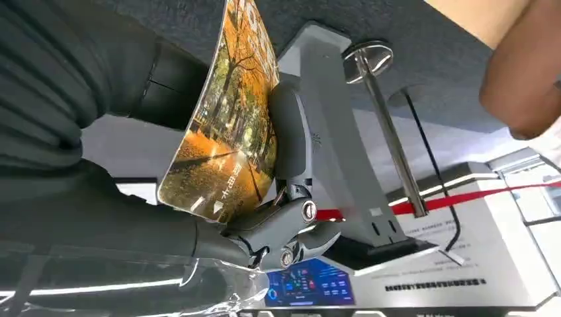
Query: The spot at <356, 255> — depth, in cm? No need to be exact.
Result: 83 cm
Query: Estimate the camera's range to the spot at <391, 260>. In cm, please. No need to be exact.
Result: 82 cm
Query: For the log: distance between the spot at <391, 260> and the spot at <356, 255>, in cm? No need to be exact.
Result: 10 cm
